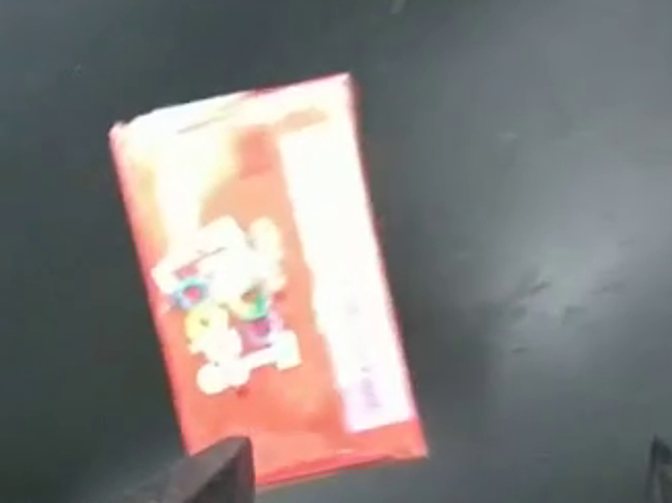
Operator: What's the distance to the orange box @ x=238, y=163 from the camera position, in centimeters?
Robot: 11.8
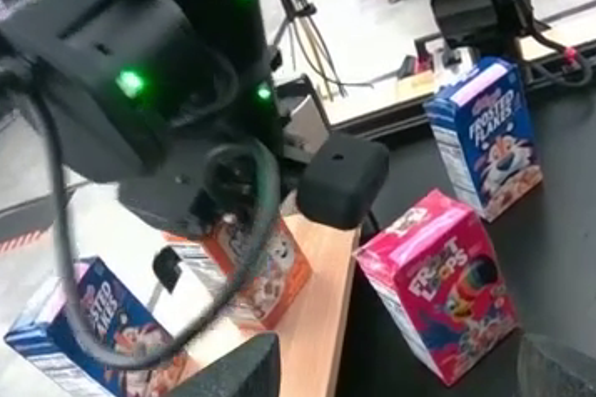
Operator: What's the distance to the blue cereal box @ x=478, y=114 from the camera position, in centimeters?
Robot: 44.0
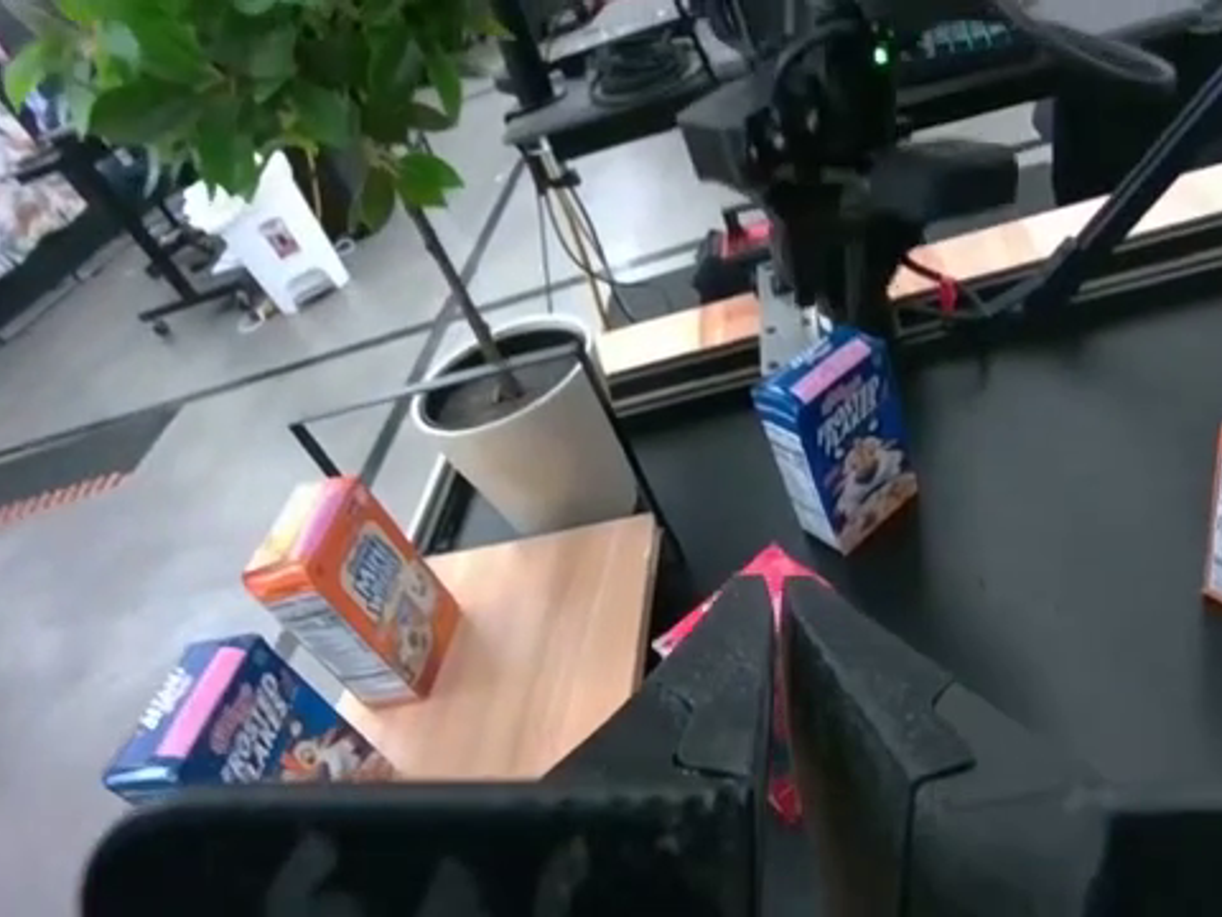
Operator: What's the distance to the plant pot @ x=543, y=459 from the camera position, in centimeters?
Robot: 53.7
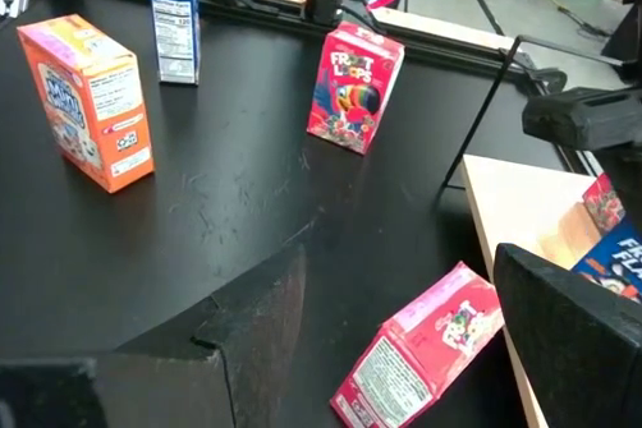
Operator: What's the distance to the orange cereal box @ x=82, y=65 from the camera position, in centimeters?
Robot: 27.8
